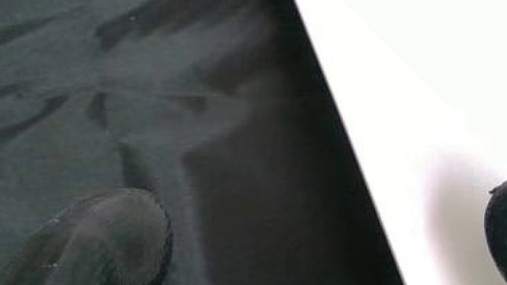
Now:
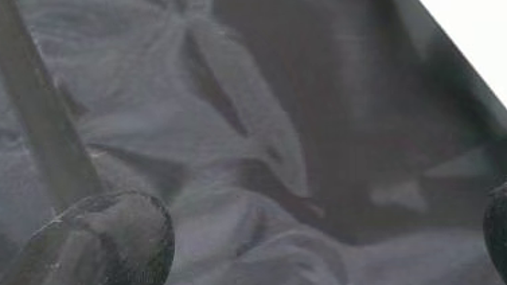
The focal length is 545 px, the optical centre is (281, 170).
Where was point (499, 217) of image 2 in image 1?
on the gripper
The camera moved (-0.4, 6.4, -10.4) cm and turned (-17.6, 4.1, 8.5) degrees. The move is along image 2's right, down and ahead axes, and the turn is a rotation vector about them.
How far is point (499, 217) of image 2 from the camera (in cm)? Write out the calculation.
Same point in image 1: it moves with the camera, so can't triangulate
Depth: about 9.6 cm
